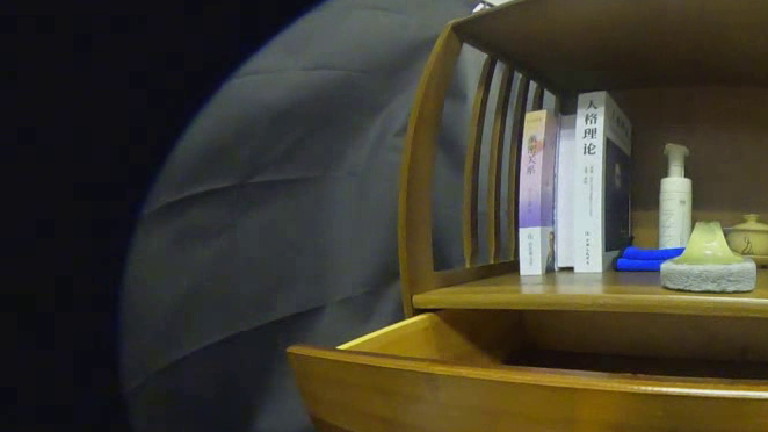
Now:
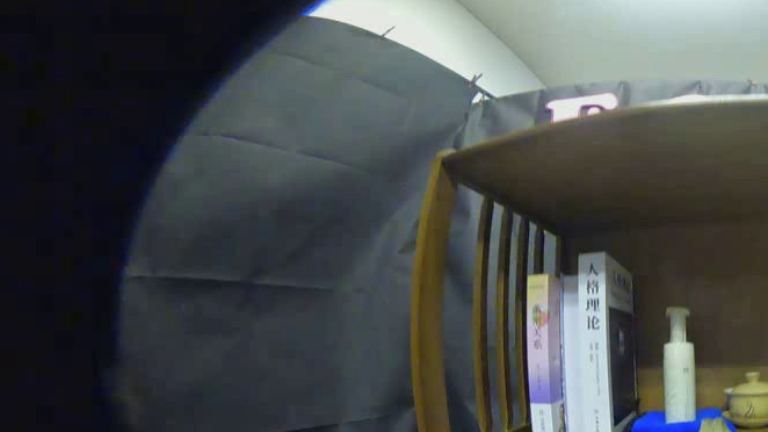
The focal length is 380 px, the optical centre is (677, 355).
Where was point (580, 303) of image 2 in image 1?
[577, 134]
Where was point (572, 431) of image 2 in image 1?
[561, 260]
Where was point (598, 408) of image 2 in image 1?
[589, 230]
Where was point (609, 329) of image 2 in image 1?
[605, 158]
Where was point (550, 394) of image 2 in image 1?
[540, 218]
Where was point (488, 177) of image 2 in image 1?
[493, 35]
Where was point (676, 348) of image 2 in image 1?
[674, 182]
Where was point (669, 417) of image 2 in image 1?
[663, 245]
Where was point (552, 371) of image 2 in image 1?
[544, 196]
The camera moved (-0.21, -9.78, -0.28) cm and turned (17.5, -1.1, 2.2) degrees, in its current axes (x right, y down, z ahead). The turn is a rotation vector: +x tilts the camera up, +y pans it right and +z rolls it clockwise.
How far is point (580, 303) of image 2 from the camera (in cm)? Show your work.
In image 1: (577, 134)
Lens distortion: too large to triangulate
Depth by eye: about 45.0 cm
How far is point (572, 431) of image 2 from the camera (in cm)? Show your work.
In image 1: (561, 260)
Lens distortion: too large to triangulate
Depth by eye: about 47.2 cm
